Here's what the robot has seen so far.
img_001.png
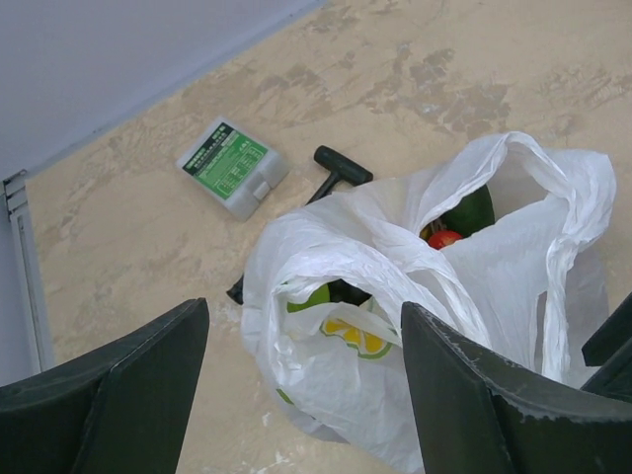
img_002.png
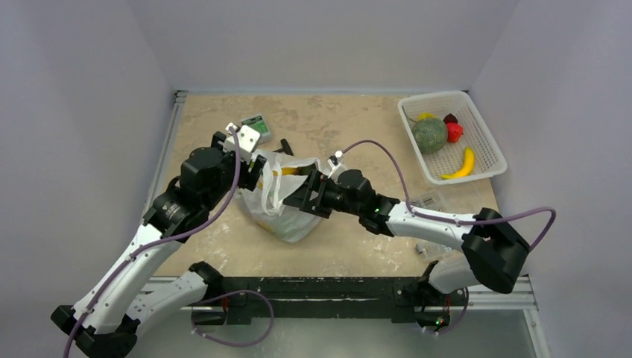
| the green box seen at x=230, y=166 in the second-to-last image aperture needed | 10.9 centimetres |
